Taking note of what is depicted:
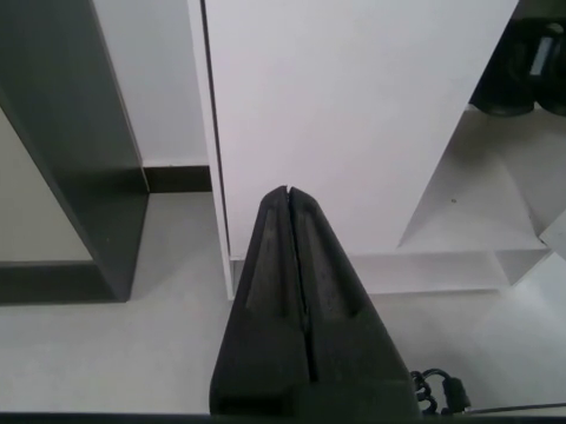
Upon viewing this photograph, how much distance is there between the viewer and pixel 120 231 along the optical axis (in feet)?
2.05

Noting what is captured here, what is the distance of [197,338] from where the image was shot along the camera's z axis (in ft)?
2.02

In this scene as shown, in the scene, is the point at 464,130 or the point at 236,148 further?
the point at 464,130

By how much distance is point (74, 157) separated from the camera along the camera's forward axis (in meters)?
0.47

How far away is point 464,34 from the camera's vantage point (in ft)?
1.08

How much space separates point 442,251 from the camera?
57.9 cm

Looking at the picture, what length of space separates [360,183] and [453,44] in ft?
0.56

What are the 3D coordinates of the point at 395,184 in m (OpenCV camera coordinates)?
(0.132, -0.033, 0.465)

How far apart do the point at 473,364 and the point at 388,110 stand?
1.503 feet

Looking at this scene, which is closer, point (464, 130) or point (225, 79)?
point (225, 79)

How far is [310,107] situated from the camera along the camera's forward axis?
0.37 metres

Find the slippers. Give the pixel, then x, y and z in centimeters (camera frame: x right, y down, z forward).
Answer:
(555, 73), at (30.3, -15.4, 44.8)

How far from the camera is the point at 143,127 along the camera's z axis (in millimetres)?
691

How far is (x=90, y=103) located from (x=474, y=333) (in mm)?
693

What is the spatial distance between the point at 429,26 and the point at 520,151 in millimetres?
418

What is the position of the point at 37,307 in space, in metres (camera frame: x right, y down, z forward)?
(-0.424, 0.166, 0.631)

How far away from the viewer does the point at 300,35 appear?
0.32 m
